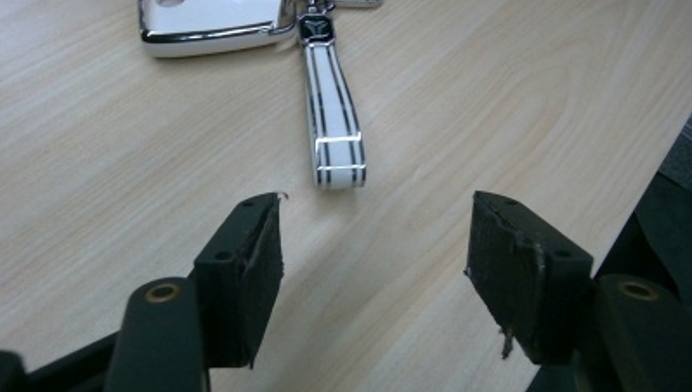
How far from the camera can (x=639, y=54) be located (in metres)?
0.205

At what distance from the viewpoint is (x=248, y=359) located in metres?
0.071

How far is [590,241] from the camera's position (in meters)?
0.156

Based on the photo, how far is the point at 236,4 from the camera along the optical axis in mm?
165

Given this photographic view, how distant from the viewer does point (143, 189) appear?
13.9cm

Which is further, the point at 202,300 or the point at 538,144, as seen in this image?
the point at 538,144

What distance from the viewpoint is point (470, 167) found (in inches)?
6.37

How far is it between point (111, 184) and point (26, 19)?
0.090m

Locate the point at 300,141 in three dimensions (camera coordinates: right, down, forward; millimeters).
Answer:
(-19, -23, 156)

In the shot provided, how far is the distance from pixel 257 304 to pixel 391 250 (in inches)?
2.90

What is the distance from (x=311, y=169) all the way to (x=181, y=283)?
88 mm

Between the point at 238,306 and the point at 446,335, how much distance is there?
0.090 m

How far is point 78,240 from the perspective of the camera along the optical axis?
5.09 inches

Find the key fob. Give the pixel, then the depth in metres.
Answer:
(212, 18), 0.160 metres

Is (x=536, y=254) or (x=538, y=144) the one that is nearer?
(x=536, y=254)

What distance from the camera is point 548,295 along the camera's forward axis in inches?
2.69

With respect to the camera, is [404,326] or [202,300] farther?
[404,326]

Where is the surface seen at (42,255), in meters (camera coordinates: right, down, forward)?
(-0.102, 0.020, 0.126)
